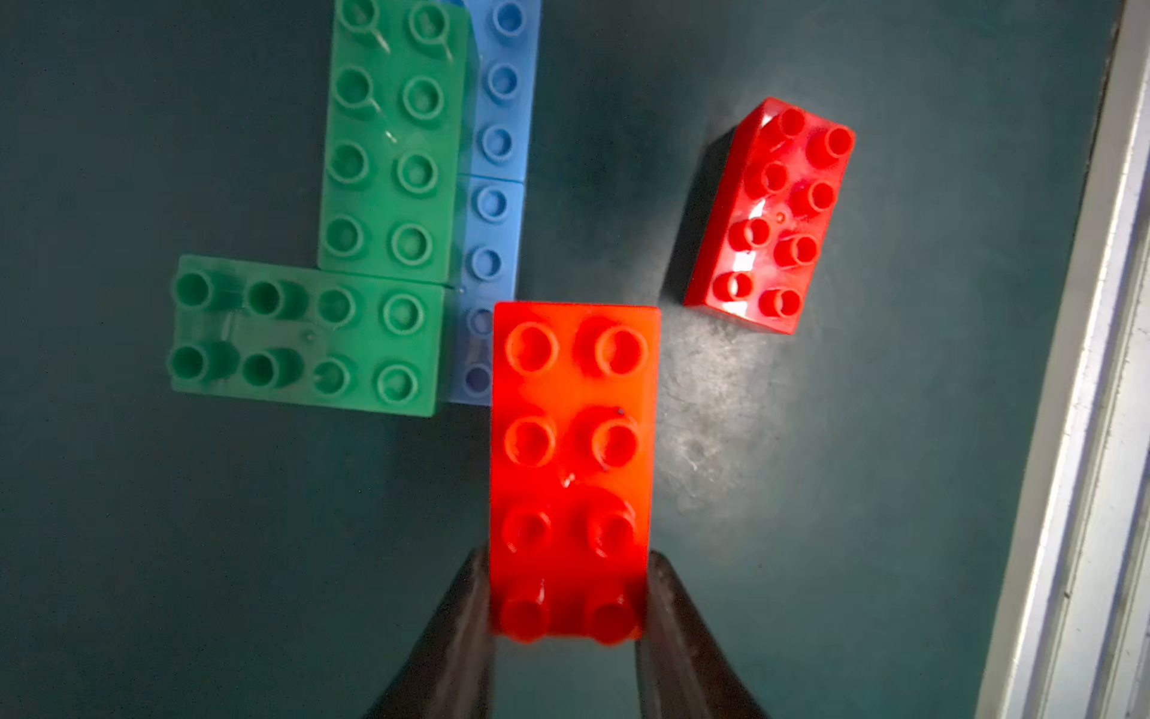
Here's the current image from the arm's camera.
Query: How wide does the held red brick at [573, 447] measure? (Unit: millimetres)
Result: 31
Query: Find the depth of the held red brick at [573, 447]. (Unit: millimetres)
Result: 76
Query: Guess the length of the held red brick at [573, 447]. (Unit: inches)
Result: 2.3
